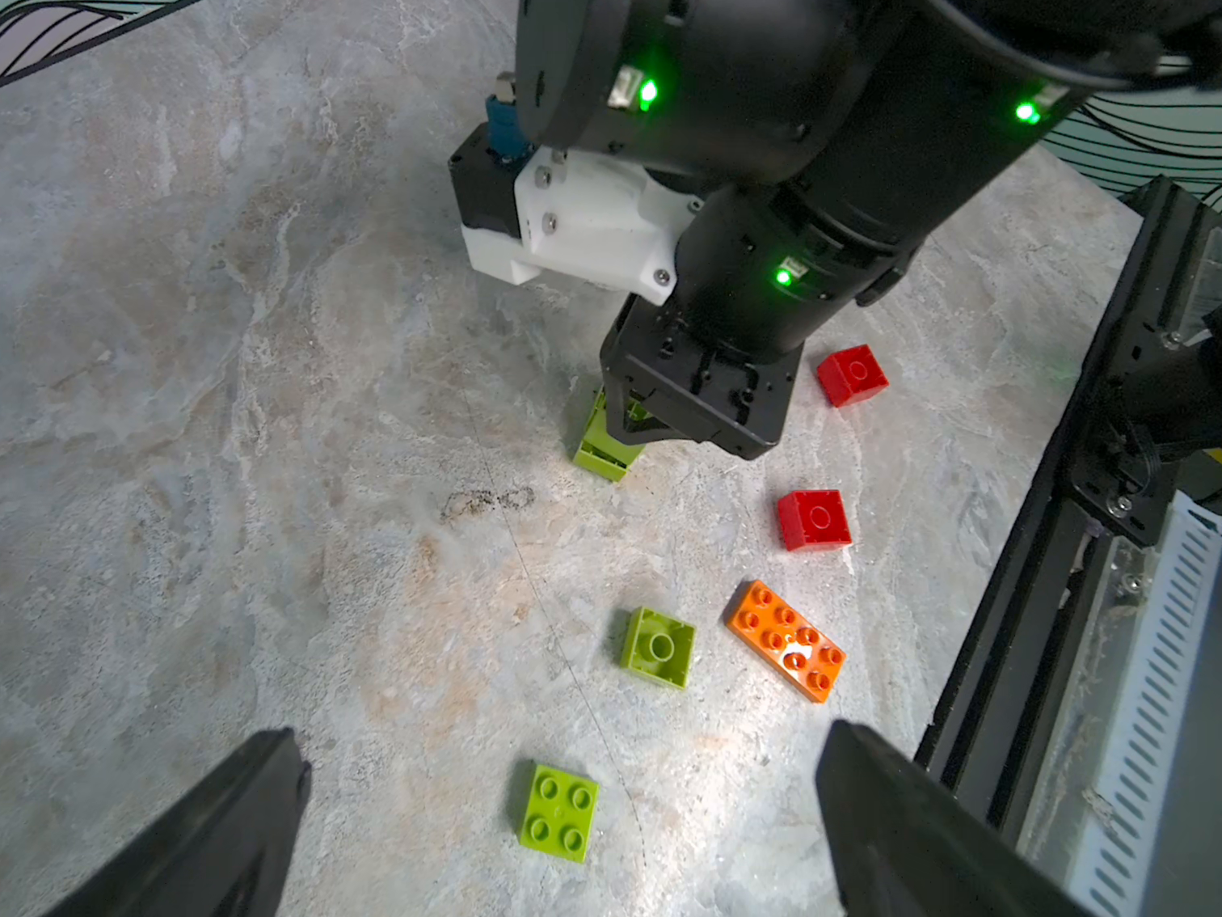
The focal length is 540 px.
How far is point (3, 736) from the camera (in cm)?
25.0
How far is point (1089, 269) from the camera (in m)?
0.483
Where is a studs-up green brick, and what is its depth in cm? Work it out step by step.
Location: (560, 811)
Opposite edges: (528, 806), (593, 822)
Apparent size = √((593 - 528)² + (822 - 806)²) = 67 px
Physical size ≈ 3.3 cm
Distance = focal length × physical size / apparent size = 540 × 3.3 / 67 = 26.6 cm
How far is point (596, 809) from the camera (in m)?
0.276
